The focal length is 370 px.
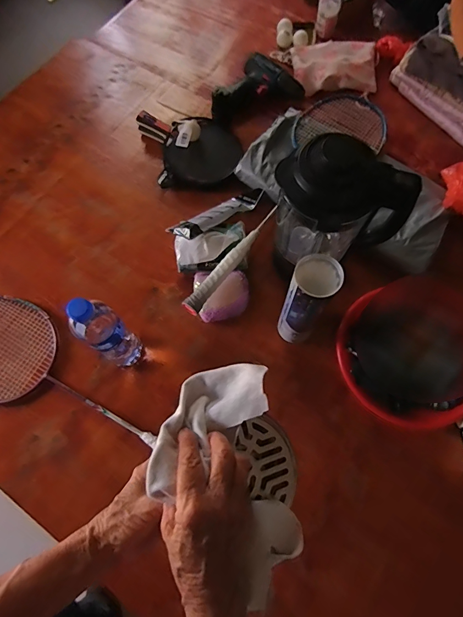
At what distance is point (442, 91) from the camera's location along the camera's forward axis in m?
0.802

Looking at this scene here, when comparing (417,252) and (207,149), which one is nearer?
(417,252)

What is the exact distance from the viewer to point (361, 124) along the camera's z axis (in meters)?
0.832

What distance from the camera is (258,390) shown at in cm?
36.9

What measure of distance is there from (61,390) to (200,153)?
0.559m

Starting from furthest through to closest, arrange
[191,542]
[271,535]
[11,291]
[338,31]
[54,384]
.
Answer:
[338,31] → [11,291] → [54,384] → [271,535] → [191,542]

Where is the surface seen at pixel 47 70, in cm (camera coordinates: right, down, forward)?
(-47.4, -61.4, 95.3)

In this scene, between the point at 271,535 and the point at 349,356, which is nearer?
the point at 271,535

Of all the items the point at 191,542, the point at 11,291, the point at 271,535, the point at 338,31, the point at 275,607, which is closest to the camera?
the point at 191,542

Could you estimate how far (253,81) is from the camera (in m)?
0.900

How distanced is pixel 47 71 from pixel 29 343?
72.7cm

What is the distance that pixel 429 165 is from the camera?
80.9cm

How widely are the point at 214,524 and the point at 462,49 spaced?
91.3cm

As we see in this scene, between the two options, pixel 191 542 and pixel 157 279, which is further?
pixel 157 279

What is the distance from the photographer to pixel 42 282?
2.468 ft

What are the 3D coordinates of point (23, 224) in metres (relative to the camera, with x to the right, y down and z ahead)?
(-0.445, -0.180, 0.791)

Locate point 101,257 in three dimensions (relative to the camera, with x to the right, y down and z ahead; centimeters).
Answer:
(-26.9, -10.6, 76.5)

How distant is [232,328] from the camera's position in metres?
0.714

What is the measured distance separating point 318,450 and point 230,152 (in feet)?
2.074

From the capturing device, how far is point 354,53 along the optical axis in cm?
91.3

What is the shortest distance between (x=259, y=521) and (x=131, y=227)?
0.625 metres

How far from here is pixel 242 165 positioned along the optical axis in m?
0.793

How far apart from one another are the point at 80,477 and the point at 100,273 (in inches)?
14.93
